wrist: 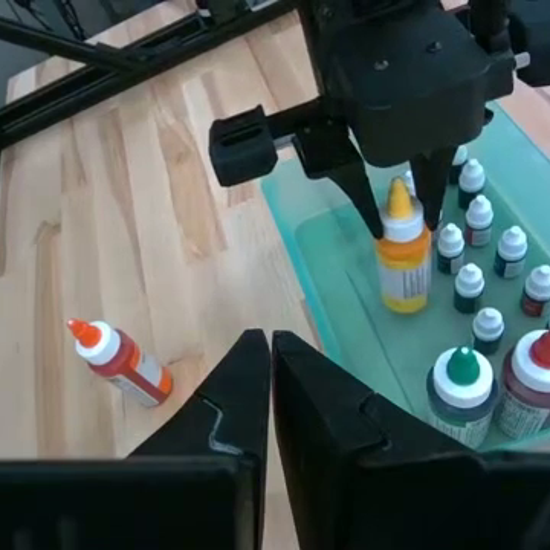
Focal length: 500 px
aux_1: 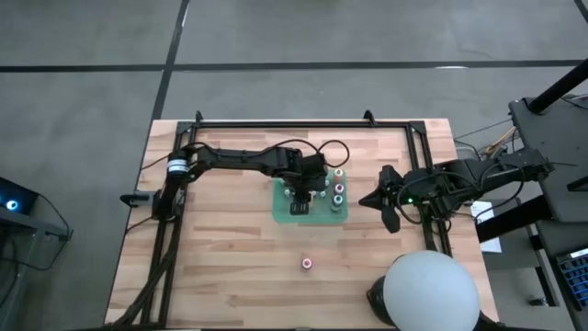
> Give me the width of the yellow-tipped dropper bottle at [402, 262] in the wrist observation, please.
34 millimeters
